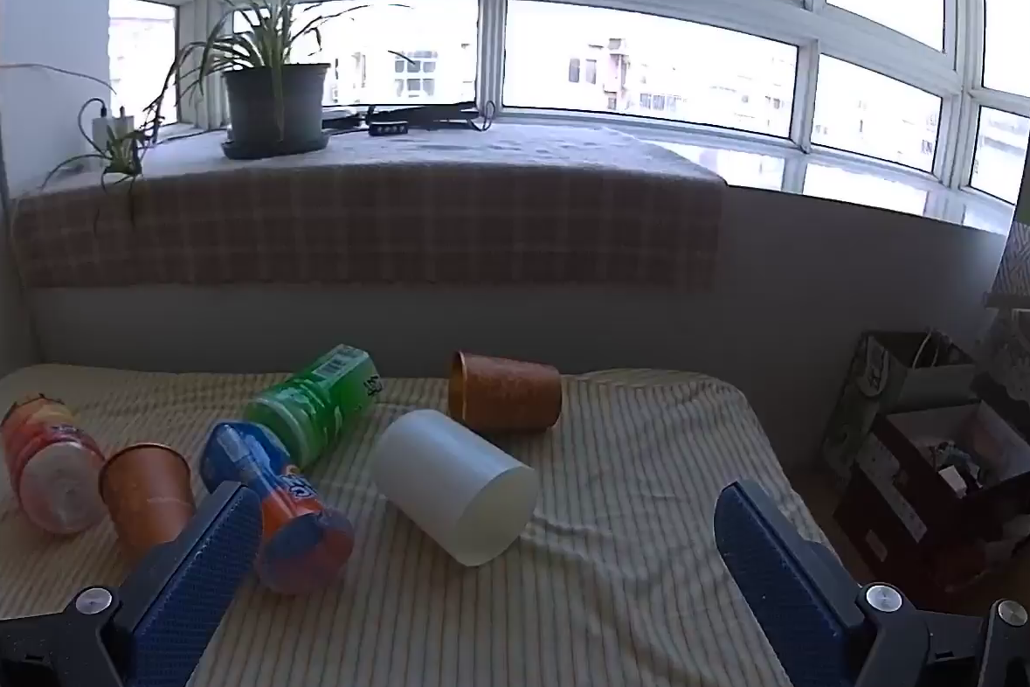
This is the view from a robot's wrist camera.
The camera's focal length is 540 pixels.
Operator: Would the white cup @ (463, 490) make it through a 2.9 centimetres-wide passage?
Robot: no
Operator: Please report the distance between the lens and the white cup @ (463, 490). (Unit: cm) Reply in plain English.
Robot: Its depth is about 29.3 centimetres.
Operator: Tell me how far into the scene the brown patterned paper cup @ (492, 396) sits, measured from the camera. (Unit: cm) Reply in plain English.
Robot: It's about 41.0 centimetres away.
